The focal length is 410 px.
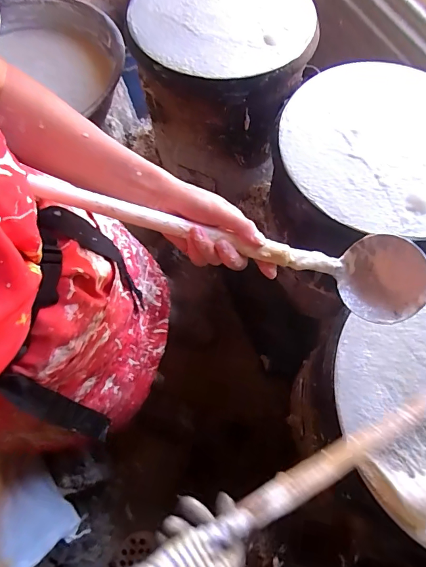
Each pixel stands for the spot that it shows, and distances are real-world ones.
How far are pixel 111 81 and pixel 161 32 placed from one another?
390mm

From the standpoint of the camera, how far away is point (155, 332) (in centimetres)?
85.1

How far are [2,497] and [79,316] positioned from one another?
436 millimetres

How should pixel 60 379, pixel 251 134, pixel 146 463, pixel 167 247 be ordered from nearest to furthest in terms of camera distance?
pixel 60 379 < pixel 251 134 < pixel 146 463 < pixel 167 247

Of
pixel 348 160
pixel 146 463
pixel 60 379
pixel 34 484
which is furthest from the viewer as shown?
pixel 146 463

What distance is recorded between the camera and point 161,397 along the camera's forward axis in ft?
4.049

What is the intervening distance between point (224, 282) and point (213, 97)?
687mm

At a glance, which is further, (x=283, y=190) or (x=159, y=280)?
(x=159, y=280)

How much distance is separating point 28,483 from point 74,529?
0.128 m

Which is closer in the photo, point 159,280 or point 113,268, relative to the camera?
point 113,268

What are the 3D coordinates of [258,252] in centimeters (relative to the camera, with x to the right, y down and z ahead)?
(4.7, -3.3, 41.6)

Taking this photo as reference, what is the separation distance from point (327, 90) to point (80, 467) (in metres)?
0.991

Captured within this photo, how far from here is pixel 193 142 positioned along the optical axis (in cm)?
92.5

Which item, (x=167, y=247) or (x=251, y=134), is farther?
(x=167, y=247)

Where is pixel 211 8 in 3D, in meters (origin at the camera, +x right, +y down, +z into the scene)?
(-0.003, -0.573, 0.800)

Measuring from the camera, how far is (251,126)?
84.9 centimetres

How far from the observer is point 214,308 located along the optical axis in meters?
1.352

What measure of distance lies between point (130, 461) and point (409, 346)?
3.047ft

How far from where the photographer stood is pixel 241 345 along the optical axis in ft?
4.319

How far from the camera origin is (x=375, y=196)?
0.617 metres

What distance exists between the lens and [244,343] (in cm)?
131.8

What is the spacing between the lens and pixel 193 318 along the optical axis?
53.10 inches

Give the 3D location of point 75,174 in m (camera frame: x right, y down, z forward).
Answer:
(-0.139, -0.112, 0.419)
